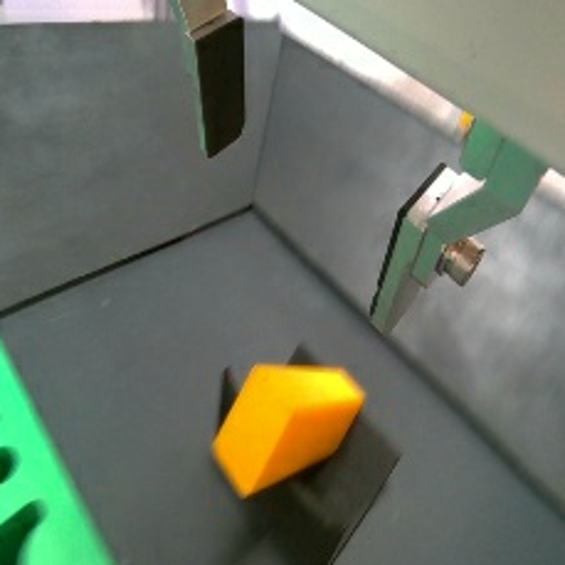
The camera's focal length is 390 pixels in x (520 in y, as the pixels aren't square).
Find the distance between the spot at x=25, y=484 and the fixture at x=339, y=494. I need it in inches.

9.2 inches

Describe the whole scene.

A robot gripper with green and black fingers hangs over a grey, walled area. Below it, an orange block rests on or in a dark holder. Part of a bright green piece with dark holes shows at the left edge.

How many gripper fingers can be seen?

Two

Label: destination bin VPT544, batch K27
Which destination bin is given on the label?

VPT544

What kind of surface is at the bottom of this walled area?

A flat, dark grey floor

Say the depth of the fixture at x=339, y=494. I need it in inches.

12.9 inches

